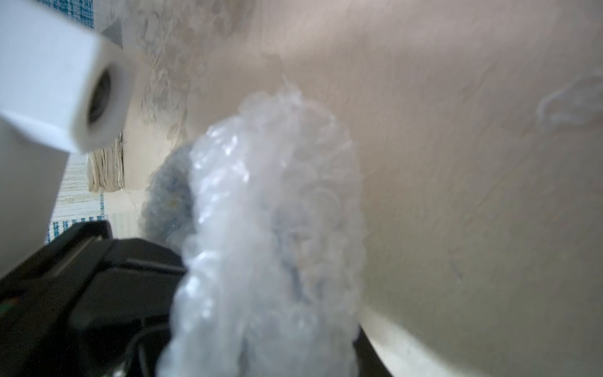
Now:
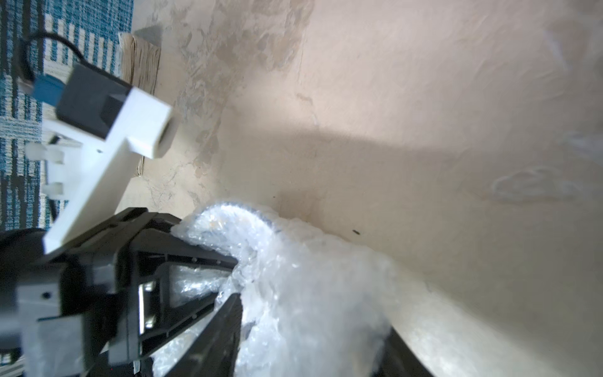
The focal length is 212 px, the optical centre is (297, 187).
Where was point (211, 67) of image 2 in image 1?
[171, 51]
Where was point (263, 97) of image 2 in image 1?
[228, 69]
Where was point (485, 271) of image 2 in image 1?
[540, 236]
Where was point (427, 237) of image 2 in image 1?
[447, 201]
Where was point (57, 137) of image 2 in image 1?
out of view
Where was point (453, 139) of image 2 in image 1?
[469, 58]
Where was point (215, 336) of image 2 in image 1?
on the gripper
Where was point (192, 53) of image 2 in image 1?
[152, 42]
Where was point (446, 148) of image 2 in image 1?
[461, 72]
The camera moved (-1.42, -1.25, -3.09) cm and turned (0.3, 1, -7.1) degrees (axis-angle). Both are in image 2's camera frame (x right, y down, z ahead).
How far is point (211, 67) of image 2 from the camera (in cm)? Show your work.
In image 1: (171, 51)
Lens distortion: small, but non-square pixels can throw off triangulation
Estimated depth ≈ 23.9 cm
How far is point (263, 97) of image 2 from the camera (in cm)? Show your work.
In image 1: (228, 69)
Lens distortion: small, but non-square pixels can throw off triangulation
Estimated depth ≈ 18.9 cm
